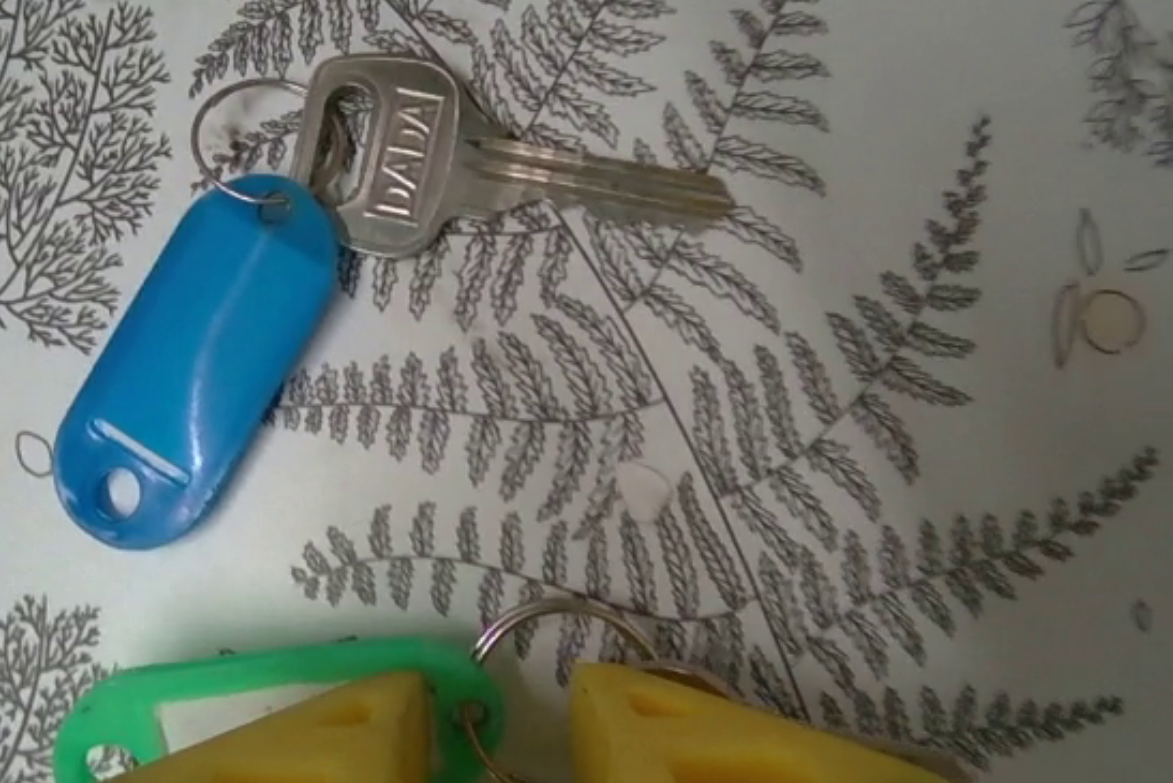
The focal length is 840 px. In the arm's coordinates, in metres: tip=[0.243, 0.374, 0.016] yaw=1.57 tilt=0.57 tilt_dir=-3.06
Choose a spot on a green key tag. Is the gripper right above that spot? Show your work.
Green key tag: pixel (116, 715)
Where the gripper would land: (504, 701)
Error right in the picture ≈ -0.046 m
Error up in the picture ≈ -0.002 m
Picture right, in the arm's axes = (cos(yaw), sin(yaw)) = (cos(1.57), sin(1.57)) = (0.001, 1.000)
Picture up, in the arm's axes = (-sin(yaw), cos(yaw)) = (-1.000, 0.001)
Move = error right × picture right + error up × picture up = -0.046 × (0.001, 1.000) + (-0.002) × (-1.000, 0.001) = (0.002, -0.046) m
Goal = tip + move = (0.243, 0.374) + (0.002, -0.046) = (0.245, 0.328) m
Length of the move = √(0.002² + (-0.046)²) = 0.046 m
Lined up (within 0.02 m)? 0.046 ≥ 0.02, so no
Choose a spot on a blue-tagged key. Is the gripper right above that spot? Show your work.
Blue-tagged key: pixel (221, 318)
Where the gripper would land: (504, 701)
Error right in the picture ≈ -0.032 m
Error up in the picture ≈ 0.044 m
Picture right, in the arm's axes = (cos(yaw), sin(yaw)) = (cos(1.57), sin(1.57)) = (0.001, 1.000)
Picture up, in the arm's axes = (-sin(yaw), cos(yaw)) = (-1.000, 0.001)
Move = error right × picture right + error up × picture up = -0.032 × (0.001, 1.000) + 0.044 × (-1.000, 0.001) = (-0.044, -0.032) m
Goal = tip + move = (0.243, 0.374) + (-0.044, -0.032) = (0.199, 0.342) m
Length of the move = √((-0.044)² + (-0.032)²) = 0.054 m
Lined up (within 0.02 m)? 0.054 ≥ 0.02, so no
